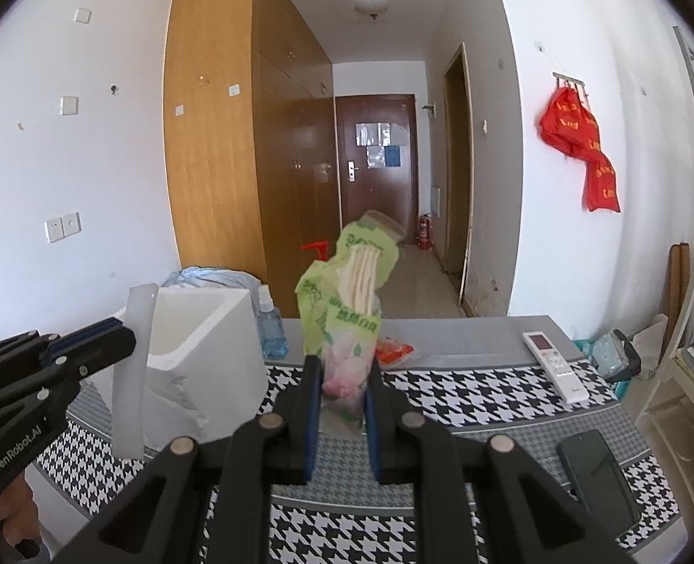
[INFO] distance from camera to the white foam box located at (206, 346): 10.1 in
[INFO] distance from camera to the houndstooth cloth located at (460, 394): 14.9 in
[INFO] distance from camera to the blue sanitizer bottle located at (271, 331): 18.6 in
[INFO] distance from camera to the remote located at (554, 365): 14.7 in
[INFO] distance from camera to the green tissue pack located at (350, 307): 4.3 in
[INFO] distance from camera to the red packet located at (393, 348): 17.9 in
